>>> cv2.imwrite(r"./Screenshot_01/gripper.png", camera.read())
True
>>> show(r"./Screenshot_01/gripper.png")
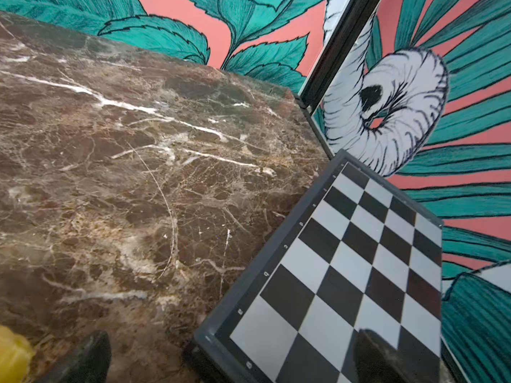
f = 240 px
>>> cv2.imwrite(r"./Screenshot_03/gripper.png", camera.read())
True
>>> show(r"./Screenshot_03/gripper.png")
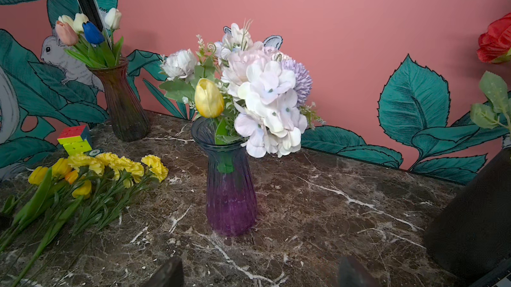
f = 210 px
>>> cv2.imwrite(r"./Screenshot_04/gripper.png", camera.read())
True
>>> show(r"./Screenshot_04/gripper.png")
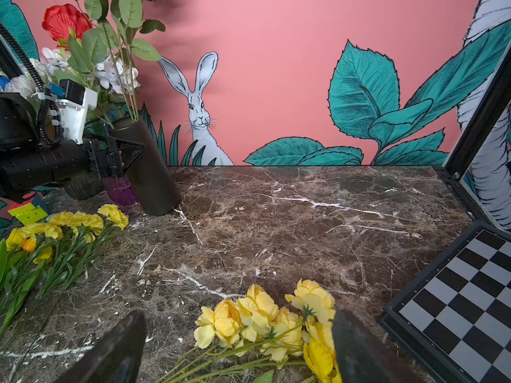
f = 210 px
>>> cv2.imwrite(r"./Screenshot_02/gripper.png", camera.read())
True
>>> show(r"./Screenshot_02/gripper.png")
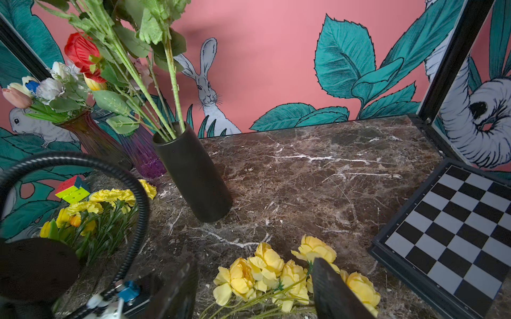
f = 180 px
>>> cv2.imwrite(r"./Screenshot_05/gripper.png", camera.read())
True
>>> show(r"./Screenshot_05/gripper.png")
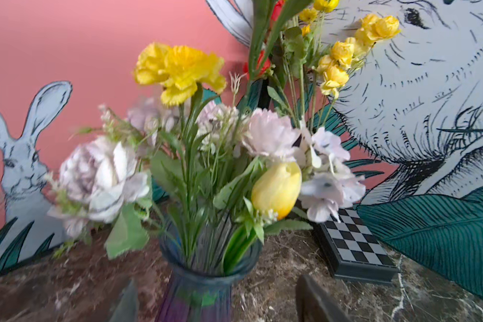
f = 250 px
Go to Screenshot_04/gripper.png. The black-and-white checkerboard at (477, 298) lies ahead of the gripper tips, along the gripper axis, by 0.137 m.
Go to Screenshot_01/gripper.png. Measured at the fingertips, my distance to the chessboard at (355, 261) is 0.125 m.
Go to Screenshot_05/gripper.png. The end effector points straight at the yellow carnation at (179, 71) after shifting 0.024 m to the left and 0.054 m up.
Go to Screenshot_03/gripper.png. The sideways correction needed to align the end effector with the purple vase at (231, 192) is 0.050 m to the left.
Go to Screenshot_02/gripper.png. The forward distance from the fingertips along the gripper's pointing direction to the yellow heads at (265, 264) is 0.126 m.
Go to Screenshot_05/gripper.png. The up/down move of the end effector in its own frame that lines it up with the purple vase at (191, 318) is 0.167 m down.
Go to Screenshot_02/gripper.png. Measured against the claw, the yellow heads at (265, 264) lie right.
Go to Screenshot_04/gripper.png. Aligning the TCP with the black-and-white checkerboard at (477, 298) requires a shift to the right.
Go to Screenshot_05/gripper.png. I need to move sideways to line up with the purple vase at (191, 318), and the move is 0.022 m to the left.
